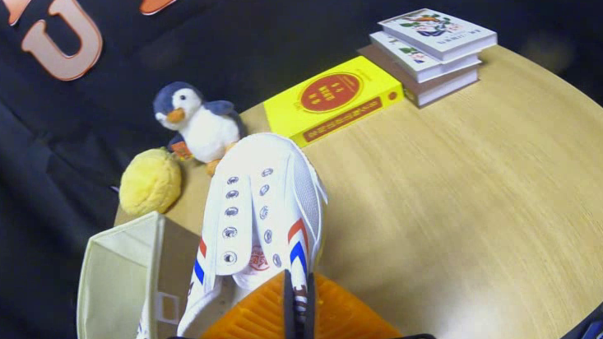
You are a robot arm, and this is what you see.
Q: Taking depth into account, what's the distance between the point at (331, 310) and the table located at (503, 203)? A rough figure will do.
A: ~30 cm.
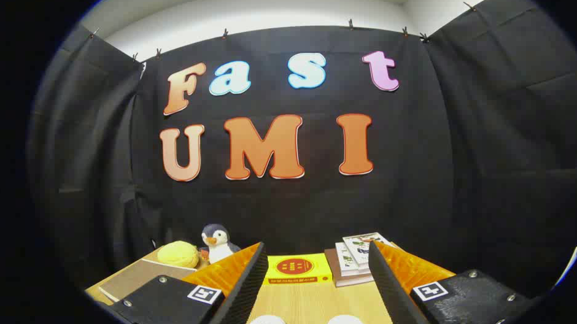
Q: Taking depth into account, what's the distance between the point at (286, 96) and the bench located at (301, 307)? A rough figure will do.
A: ~92 cm.
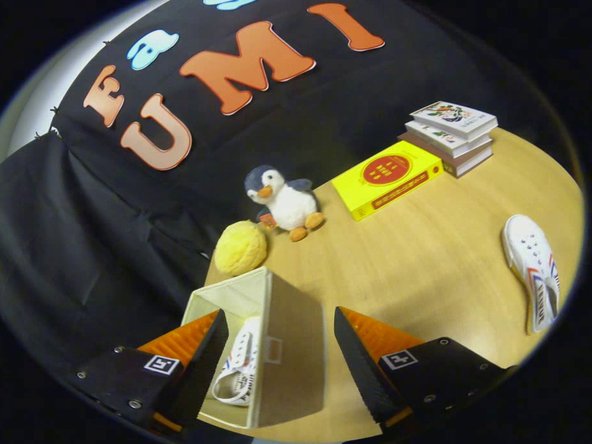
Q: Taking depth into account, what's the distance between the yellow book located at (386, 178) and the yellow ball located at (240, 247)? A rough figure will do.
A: ~41 cm.
